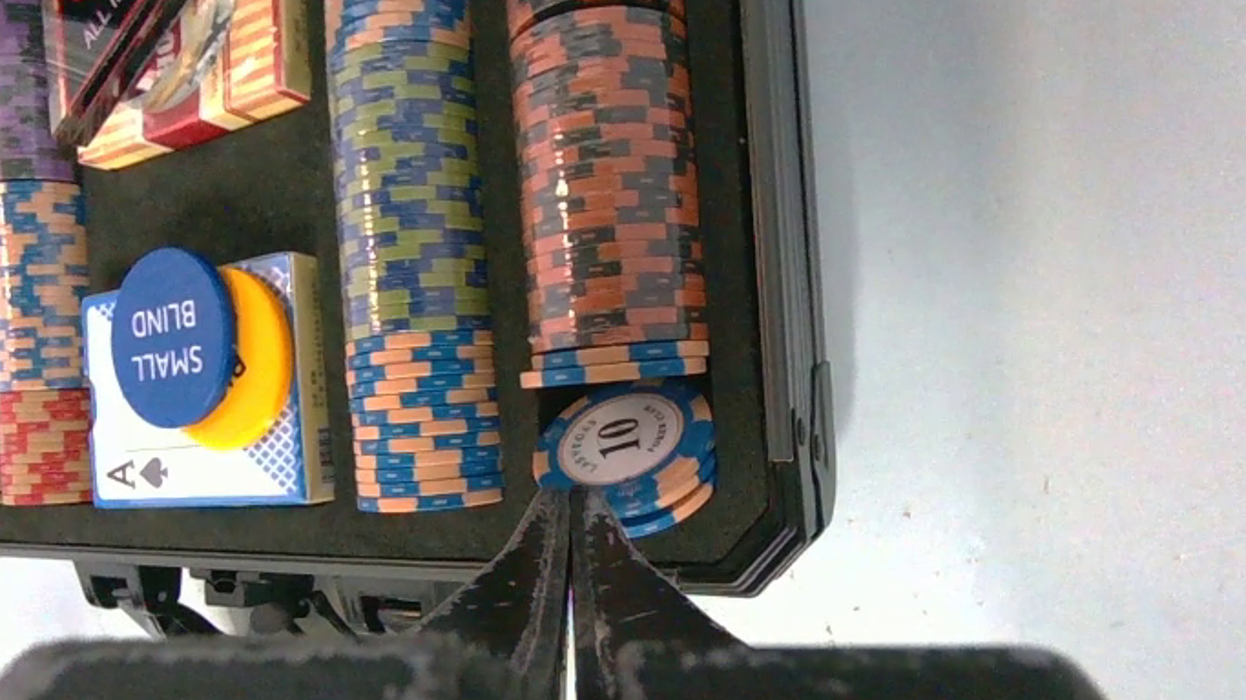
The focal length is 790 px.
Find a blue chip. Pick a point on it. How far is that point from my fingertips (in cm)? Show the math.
Where the fingertips would meet: pixel (571, 503), depth ≈ 14.9 cm
Blue chip: pixel (172, 318), depth ≈ 20.8 cm
Ahead = object depth - fingertip depth = 20.8 - 14.9 = 5.9 cm
Right of the fingertips ≈ -10.6 cm
Down from the fingertips ≈ -4.2 cm
Total distance = sqrt(ahead^2 + right^2 + down^2) = sqrt(5.9^2 + (-10.6)^2 + (-4.2)^2) = 12.8 cm
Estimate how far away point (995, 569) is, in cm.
18.3
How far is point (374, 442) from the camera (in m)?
0.178
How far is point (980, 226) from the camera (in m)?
0.182
